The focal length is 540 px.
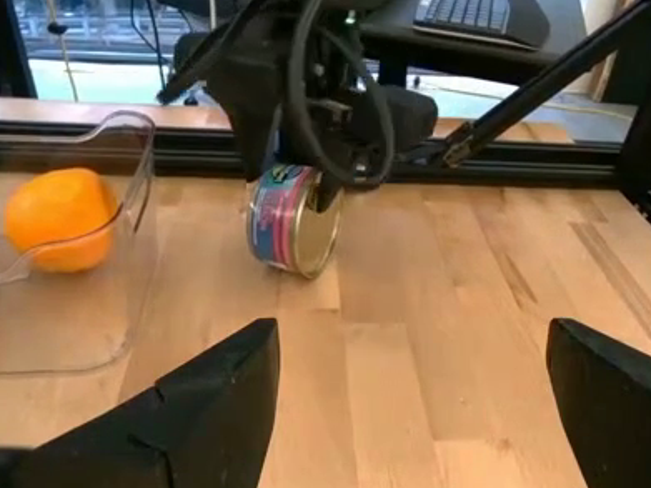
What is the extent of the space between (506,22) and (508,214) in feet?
1.458

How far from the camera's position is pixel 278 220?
1.228ft

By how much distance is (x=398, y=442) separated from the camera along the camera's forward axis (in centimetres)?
32.0

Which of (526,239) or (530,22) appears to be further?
(530,22)

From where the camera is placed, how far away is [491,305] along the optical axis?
42.6cm

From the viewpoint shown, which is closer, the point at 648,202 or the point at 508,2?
the point at 648,202

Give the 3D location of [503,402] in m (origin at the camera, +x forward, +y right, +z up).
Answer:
(0.348, 0.118, -0.105)

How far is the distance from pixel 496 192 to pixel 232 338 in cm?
52.5

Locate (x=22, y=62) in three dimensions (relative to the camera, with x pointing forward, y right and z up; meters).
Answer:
(2.023, -1.100, 0.661)

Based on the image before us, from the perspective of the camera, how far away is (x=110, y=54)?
2.885 m

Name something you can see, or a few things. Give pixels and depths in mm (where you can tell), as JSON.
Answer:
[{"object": "can", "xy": [292, 220], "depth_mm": 372}, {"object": "tray", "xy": [130, 212]}]

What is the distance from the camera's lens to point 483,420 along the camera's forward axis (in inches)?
13.20

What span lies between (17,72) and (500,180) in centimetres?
202.1

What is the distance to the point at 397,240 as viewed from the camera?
49.0 centimetres

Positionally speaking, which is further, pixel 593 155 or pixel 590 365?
pixel 593 155

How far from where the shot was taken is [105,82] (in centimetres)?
258.4

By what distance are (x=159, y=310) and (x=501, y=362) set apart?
0.824 feet

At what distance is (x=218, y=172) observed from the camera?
0.563m
